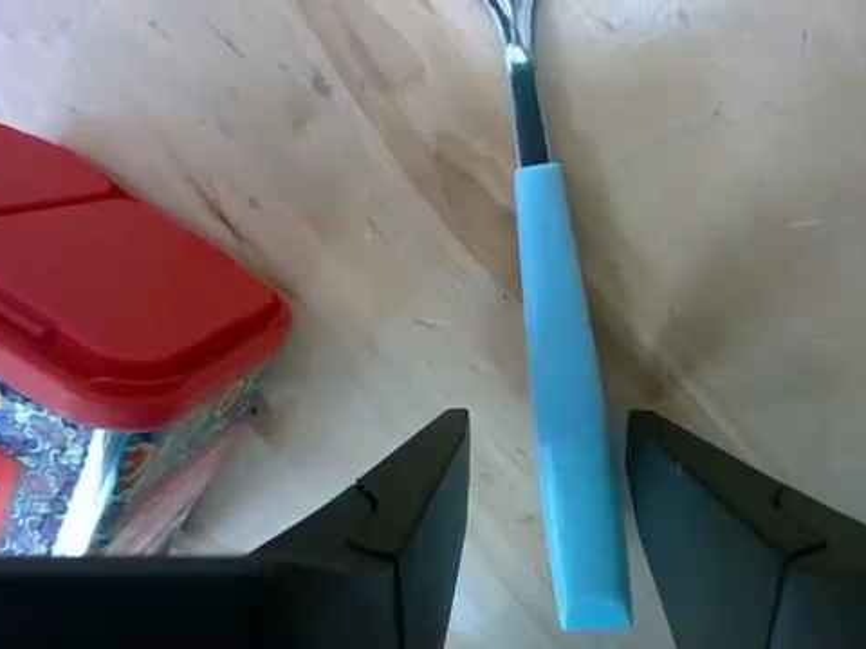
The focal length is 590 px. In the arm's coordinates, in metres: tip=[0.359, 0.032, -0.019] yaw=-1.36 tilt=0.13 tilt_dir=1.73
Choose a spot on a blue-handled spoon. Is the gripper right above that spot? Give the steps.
Blue-handled spoon: at (561, 435)
Spot straight below the gripper: (553, 432)
Gap right in the picture ≈ 0.001 m
Gap up in the picture ≈ 0.007 m
Picture right, in the arm's axes = (cos(yaw), sin(yaw)) = (cos(-1.36), sin(-1.36)) = (0.209, -0.978)
Picture up, in the arm's axes = (-sin(yaw), cos(yaw)) = (0.978, 0.209)
Move = gap right · picture right + gap up · picture up = 0.001 · (0.209, -0.978) + 0.007 · (0.978, 0.209) = (0.007, 0.000) m
New position = tip + move = (0.359, 0.032) + (0.007, 0.000) = (0.366, 0.032) m
Length of the move = √(0.007² + 0.000²) = 0.007 m
Lined up (within 0.02 m)? 0.007 < 0.02, so yes
